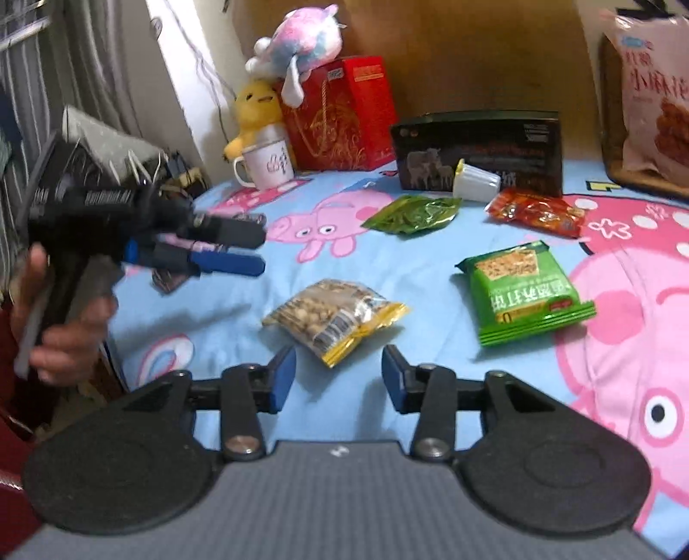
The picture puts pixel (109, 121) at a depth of 0.877 m.
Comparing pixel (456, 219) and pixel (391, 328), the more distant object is pixel (456, 219).
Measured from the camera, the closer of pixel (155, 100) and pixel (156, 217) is pixel (156, 217).
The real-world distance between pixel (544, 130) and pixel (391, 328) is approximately 0.239 m.
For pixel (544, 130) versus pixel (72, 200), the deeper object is pixel (544, 130).
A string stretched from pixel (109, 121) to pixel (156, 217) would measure 1.207 m.
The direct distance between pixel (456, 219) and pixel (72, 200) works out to 0.298 m.
